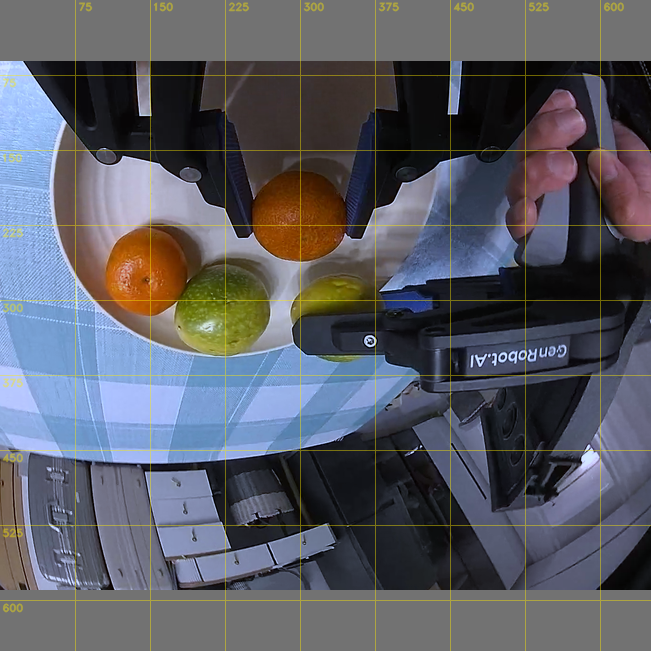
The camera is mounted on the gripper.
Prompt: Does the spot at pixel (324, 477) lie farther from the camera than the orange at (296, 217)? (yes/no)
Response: yes

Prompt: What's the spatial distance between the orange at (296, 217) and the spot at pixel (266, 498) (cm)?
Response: Close to 163.7cm.

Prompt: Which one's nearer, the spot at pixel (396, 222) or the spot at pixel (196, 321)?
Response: The spot at pixel (196, 321) is closer.

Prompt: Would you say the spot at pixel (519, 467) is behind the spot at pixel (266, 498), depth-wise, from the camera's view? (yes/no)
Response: no

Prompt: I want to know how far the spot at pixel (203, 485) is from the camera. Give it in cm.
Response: Its depth is about 127.2cm.

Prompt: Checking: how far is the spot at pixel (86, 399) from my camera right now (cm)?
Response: The spot at pixel (86, 399) sits about 18.4cm away.

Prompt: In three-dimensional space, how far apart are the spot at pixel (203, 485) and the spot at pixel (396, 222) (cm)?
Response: Just about 159.1cm.

